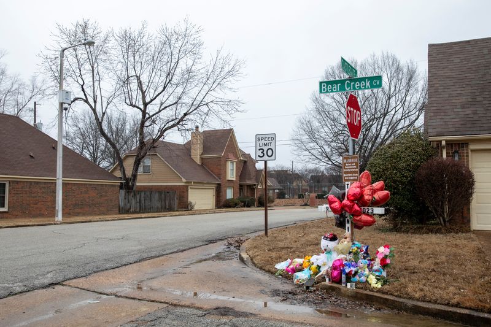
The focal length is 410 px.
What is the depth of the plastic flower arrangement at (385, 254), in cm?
617.6
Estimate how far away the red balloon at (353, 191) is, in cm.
637.1
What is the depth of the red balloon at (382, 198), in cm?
660.5
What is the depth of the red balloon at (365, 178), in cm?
677.7
